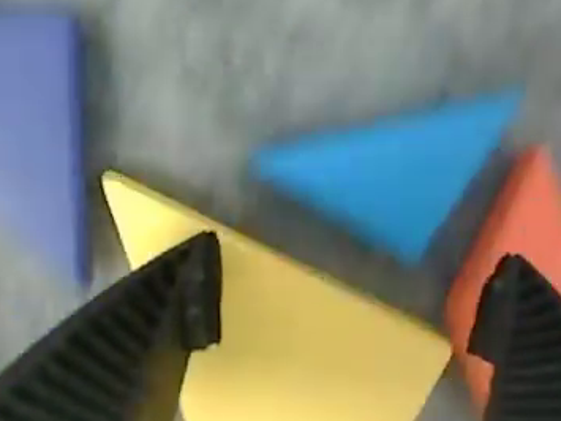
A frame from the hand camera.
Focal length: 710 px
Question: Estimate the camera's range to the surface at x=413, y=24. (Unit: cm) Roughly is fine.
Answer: 12

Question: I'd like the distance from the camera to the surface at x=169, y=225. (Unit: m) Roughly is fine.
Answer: 0.12

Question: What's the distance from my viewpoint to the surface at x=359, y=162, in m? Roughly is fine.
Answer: 0.12

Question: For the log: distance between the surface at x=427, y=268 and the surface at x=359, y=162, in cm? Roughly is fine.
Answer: 3

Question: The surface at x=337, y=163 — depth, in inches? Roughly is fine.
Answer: 5

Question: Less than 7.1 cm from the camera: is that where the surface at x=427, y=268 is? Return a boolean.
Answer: False

